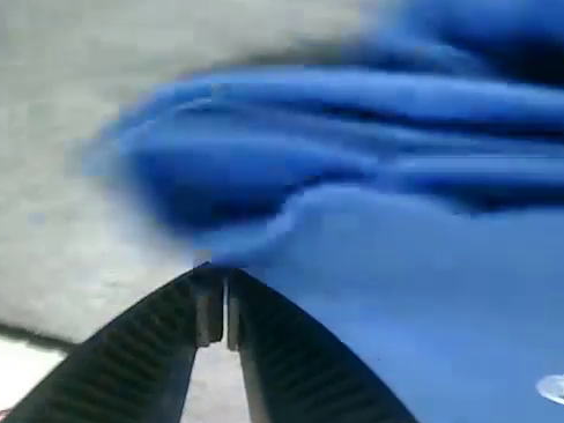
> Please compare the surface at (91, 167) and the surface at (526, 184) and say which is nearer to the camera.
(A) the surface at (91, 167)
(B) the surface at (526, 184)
B
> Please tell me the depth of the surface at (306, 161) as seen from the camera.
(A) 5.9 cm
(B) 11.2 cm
B
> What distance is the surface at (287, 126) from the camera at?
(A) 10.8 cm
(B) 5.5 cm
A
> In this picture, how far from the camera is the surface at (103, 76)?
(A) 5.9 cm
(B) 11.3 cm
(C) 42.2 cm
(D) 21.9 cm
B
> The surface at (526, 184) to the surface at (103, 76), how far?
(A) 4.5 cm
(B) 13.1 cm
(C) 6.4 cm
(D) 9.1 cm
D
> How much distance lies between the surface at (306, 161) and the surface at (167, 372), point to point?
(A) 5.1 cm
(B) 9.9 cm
A
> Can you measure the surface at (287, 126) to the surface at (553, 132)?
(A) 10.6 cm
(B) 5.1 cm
B
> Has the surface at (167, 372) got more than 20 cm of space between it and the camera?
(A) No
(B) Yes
A
